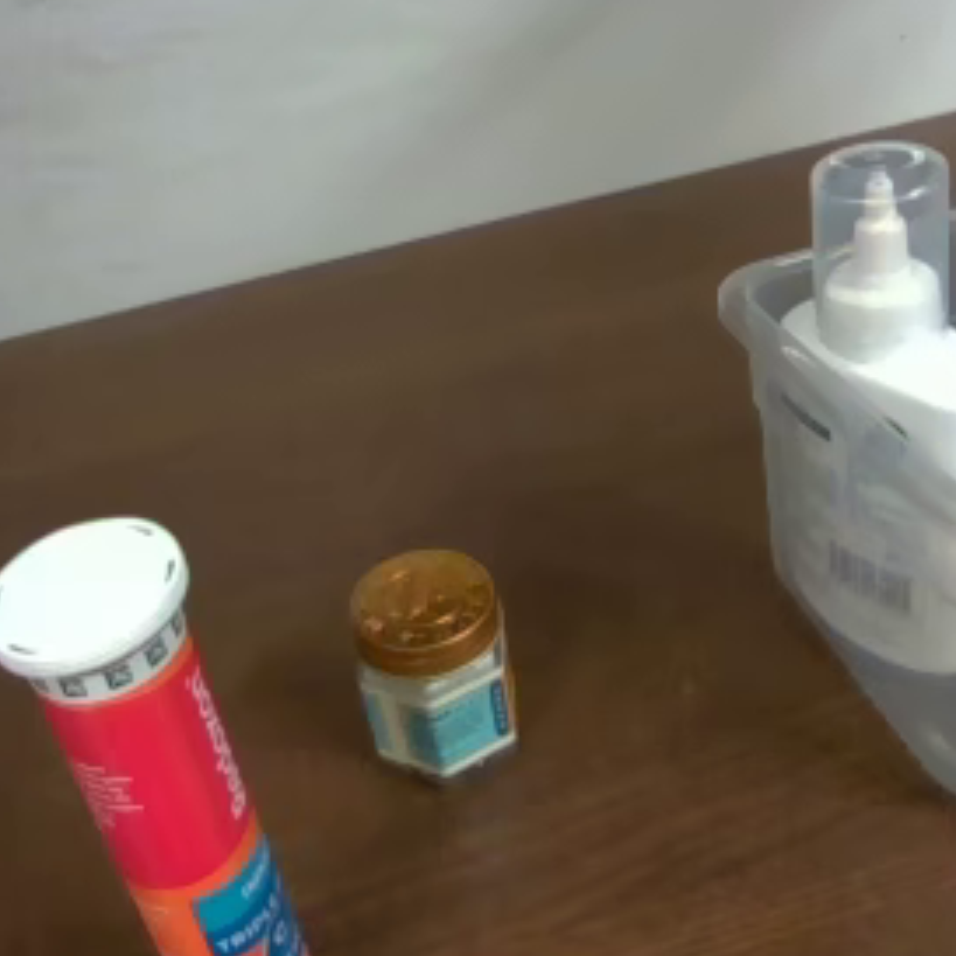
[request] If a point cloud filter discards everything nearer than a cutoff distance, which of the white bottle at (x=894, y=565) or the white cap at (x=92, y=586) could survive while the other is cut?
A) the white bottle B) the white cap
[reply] A
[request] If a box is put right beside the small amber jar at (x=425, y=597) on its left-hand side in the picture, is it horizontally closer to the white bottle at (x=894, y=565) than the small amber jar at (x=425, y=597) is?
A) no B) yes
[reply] A
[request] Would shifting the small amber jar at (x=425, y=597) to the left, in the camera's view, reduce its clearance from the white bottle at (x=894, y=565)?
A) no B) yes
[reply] A
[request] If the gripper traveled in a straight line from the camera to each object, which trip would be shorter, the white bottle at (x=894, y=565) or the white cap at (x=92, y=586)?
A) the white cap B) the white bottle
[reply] A
